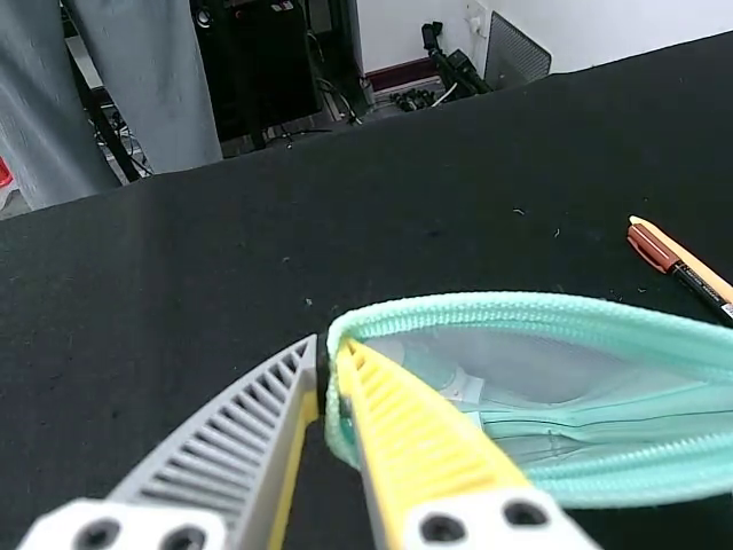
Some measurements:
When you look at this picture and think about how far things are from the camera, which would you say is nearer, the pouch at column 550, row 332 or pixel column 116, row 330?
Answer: the pouch at column 550, row 332
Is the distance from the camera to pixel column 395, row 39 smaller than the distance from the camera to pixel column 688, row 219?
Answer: no
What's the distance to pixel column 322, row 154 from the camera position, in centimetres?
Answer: 36.3 centimetres
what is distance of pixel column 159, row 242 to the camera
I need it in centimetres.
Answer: 34.0 centimetres
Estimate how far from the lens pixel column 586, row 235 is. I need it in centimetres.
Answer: 31.1 centimetres
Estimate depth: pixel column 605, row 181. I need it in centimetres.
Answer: 32.7 centimetres
